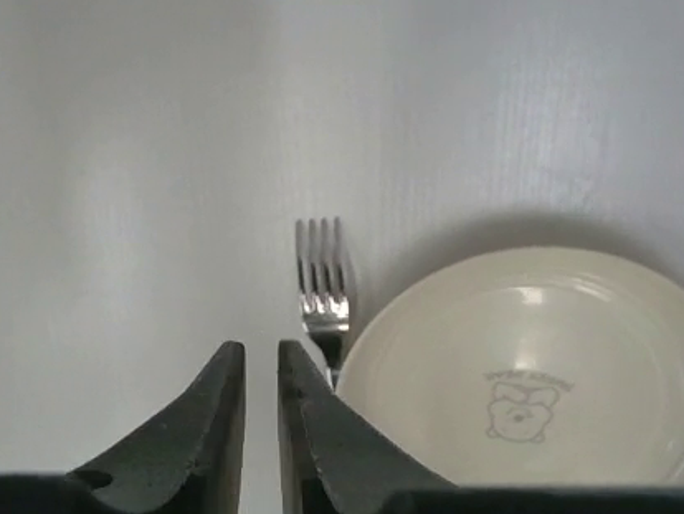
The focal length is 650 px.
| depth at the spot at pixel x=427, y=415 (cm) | 36.4 |
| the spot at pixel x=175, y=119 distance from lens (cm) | 31.4 |
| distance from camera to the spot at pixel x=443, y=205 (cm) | 32.3 |
